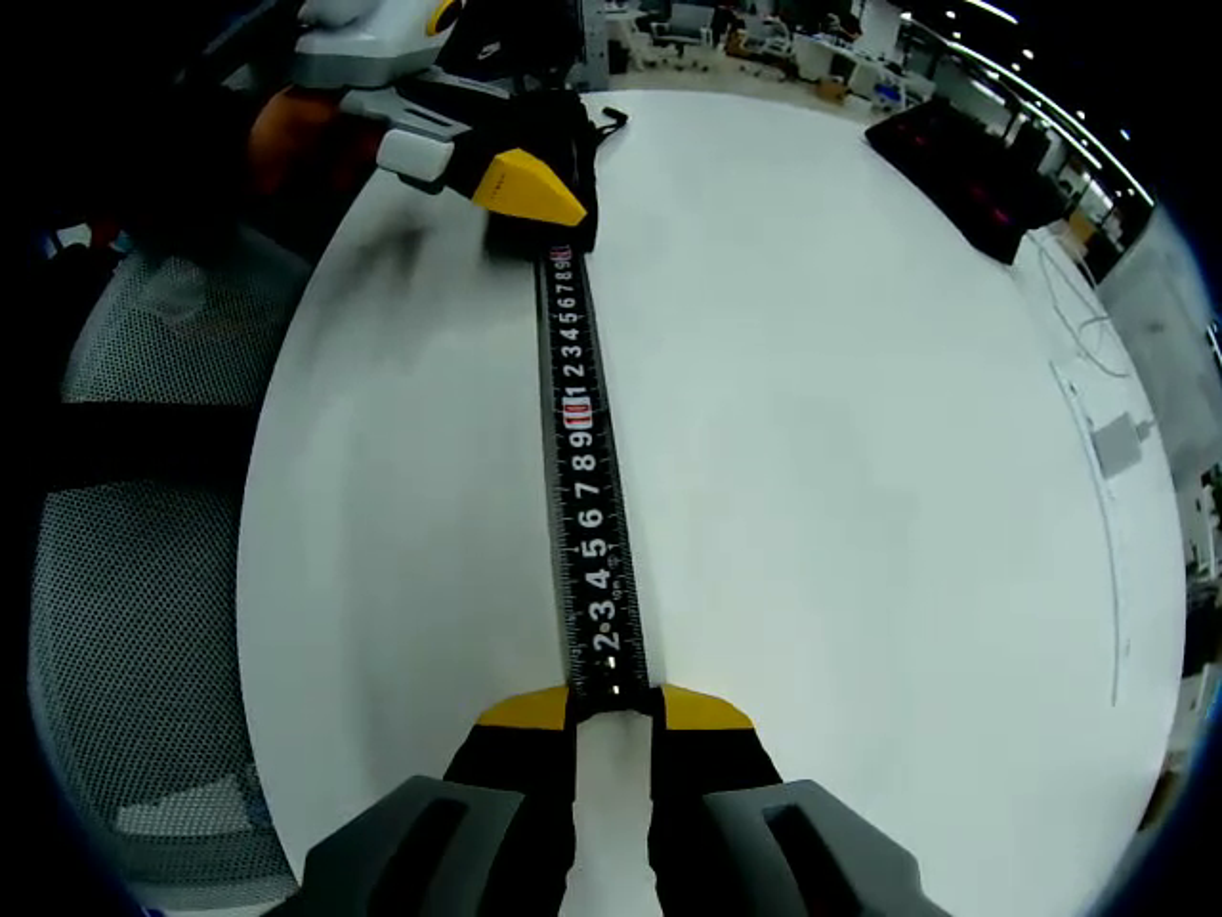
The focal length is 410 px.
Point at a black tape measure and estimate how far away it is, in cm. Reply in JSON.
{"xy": [592, 553], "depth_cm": 12.2}
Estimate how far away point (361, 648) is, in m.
0.13
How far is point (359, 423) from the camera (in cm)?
16.1
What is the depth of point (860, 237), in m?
0.20
